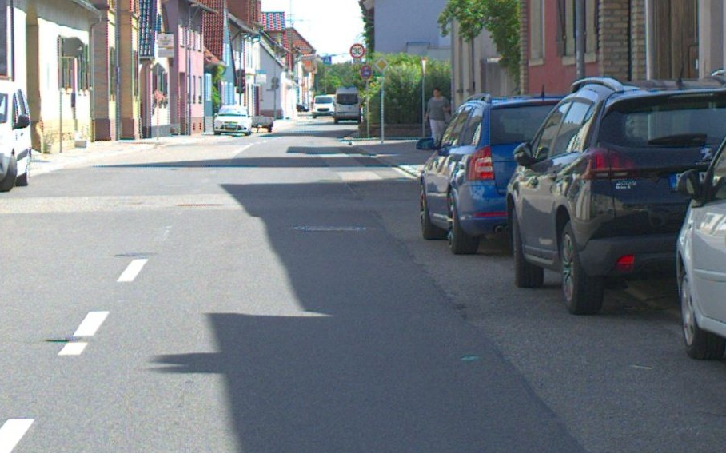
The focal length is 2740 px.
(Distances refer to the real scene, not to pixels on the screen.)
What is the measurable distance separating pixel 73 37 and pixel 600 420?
65256 mm

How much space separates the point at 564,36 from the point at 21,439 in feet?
116

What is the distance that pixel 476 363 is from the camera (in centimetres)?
1523

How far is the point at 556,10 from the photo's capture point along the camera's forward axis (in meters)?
46.6

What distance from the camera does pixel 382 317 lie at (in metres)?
18.4

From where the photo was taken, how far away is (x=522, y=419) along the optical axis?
1275 cm

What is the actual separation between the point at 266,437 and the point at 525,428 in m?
1.31

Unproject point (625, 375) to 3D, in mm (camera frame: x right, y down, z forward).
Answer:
(1405, 790, 14785)

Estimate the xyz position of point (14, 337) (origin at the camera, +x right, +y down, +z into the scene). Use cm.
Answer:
(-211, 67, 1655)

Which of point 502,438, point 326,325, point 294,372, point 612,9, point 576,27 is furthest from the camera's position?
point 576,27

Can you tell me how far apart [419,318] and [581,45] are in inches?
1009

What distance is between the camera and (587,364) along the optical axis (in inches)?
602

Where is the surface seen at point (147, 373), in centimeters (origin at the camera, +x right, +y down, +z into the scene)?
(-114, 77, 1444)

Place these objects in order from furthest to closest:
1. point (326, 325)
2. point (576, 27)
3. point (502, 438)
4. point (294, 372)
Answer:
point (576, 27)
point (326, 325)
point (294, 372)
point (502, 438)

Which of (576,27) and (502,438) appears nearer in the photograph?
(502,438)

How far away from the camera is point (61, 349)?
15.8 meters

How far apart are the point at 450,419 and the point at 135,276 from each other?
9.31m

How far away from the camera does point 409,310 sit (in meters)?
19.0

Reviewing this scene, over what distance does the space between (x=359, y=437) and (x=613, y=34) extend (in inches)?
1121

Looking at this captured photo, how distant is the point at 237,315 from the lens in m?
18.2

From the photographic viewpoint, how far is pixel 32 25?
212ft
